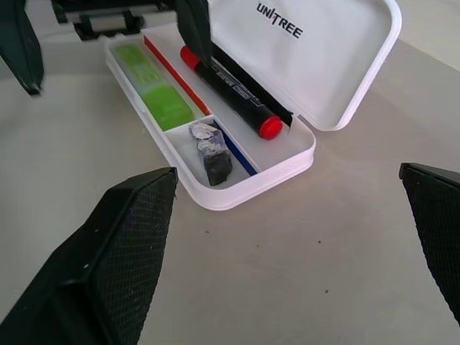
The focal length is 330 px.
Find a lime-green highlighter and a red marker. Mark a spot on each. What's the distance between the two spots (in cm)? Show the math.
Lime-green highlighter: at (169, 108), depth ≈ 23.0 cm
Red marker: at (267, 125), depth ≈ 22.6 cm
Gap across the image ≈ 6.9 cm
Depth gap = 23.0 − 22.6 = 0.4 cm
Straight-line distance = √(gap across the image² + depth gap²) = √(6.9² + 0.4²) = 6.9 cm
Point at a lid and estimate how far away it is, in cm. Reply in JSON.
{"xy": [312, 31], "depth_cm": 22.2}
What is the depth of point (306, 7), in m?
0.224
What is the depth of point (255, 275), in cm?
16.5
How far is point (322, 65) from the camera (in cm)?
21.8
